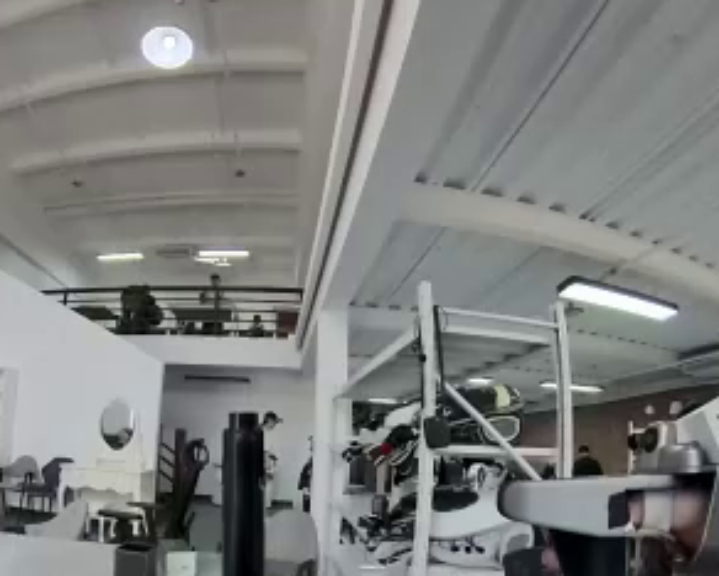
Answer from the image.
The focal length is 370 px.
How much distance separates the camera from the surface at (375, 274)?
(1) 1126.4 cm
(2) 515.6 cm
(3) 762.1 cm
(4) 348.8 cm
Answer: (4) 348.8 cm
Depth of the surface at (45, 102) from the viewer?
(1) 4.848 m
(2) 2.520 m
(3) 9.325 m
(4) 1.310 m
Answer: (1) 4.848 m
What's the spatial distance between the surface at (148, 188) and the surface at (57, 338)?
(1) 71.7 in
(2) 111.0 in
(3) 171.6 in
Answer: (3) 171.6 in
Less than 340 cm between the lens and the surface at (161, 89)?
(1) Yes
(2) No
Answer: (2) No
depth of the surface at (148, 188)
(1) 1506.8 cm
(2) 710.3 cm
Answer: (2) 710.3 cm
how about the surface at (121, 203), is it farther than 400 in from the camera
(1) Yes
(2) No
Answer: (2) No
